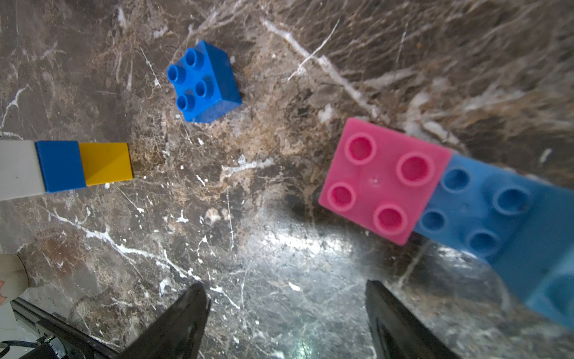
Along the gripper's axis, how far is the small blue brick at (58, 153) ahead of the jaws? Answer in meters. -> Approximately 0.064 m.
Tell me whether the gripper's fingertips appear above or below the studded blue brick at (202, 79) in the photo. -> Below.
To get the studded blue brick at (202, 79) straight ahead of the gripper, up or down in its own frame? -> Up.
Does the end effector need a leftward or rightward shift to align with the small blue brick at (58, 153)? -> Left.
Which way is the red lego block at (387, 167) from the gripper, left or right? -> Right.
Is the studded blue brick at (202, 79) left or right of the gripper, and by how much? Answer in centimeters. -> Left: 4.8 cm.
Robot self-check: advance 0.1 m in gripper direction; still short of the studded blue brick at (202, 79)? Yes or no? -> No.
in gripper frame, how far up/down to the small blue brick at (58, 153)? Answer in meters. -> Up: 0.041 m.
